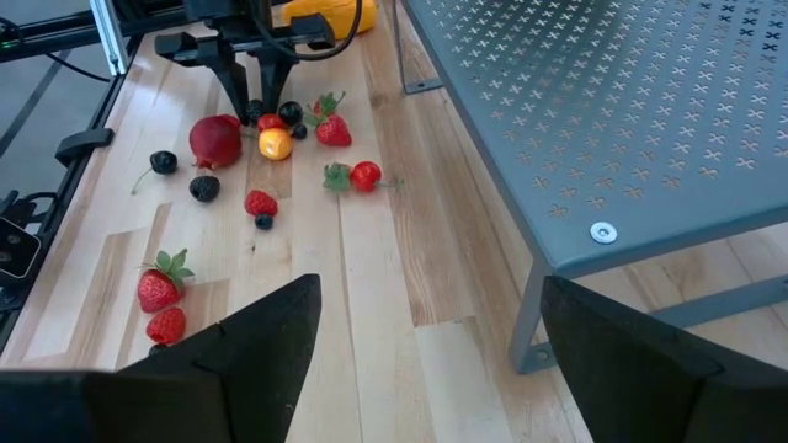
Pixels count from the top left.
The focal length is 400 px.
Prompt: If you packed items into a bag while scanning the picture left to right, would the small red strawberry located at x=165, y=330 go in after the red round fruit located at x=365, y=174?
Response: no

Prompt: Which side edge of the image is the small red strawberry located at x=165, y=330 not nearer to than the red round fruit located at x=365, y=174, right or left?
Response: right

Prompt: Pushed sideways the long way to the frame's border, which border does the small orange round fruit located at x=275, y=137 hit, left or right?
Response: right

